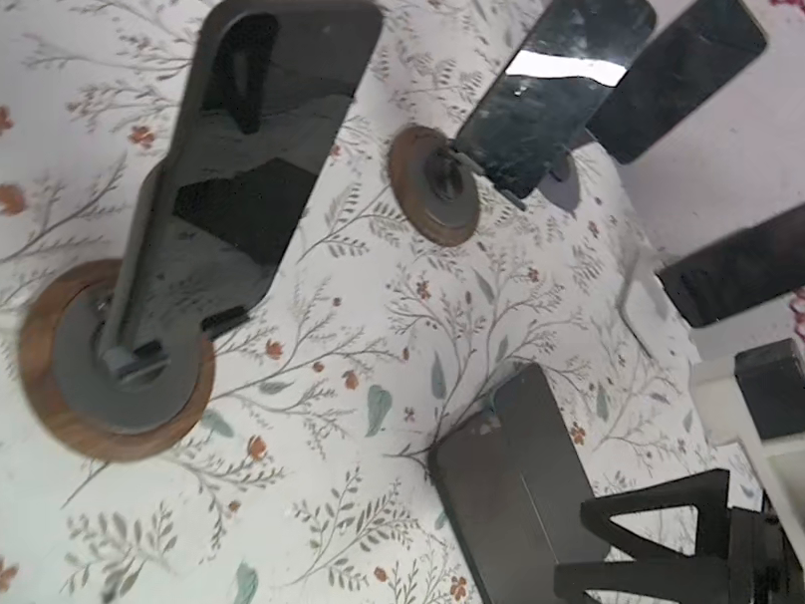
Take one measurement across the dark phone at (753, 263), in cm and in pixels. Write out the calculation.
Actual span ≈ 6.6 cm
Edge pixels: (740, 231), (769, 300)
Span in the image = sqrt((769 - 740)^2 + (300 - 231)^2) = 75 px
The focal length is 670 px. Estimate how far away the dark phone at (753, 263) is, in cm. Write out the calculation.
Distance from the camera = focal length * actual span / span in the image = 670 * 6.6 / 75 = 59.0 cm
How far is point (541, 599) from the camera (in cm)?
44.5
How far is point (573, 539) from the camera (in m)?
0.484
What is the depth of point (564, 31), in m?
0.435
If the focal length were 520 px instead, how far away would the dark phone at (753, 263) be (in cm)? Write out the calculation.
Distance from the camera = focal length * actual span / span in the image = 520 * 6.6 / 75 = 45.8 cm
